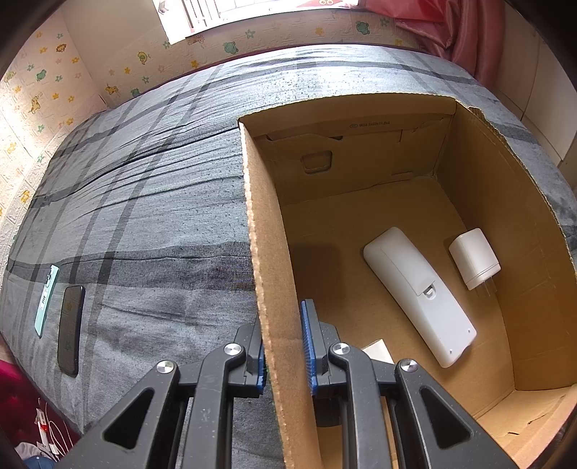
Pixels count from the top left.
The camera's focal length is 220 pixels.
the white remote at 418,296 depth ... 0.154 m
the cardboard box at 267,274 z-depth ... 0.096 m
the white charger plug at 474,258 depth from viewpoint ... 0.149 m
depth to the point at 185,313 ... 0.204 m
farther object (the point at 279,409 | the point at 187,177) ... the point at 187,177
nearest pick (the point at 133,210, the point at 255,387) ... the point at 255,387
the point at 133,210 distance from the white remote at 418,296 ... 0.405 m
